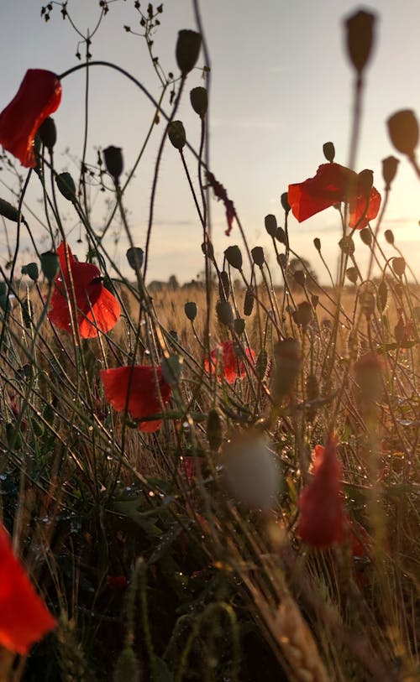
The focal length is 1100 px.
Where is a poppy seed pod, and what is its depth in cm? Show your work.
Position in the image: (359, 38)
Edge pixels: (359, 73), (361, 10)
Size in the image = sqrt((361 - 359)^2 + (73 - 10)^2) = 63 px
True size ≈ 2.0 cm
Depth = focal length * true size / size in the image = 1100 * 2.0 / 63 = 34.9 cm
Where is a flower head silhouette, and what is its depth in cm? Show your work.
Position in the image: (86, 298)
Edge pixels: (59, 246), (97, 334)
Size in the image = sqrt((97 - 59)^2 + (334 - 246)^2) = 96 px
True size ≈ 5.5 cm
Depth = focal length * true size / size in the image = 1100 * 5.5 / 96 = 63.0 cm
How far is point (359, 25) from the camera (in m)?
0.35
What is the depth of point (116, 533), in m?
0.57
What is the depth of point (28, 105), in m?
0.48
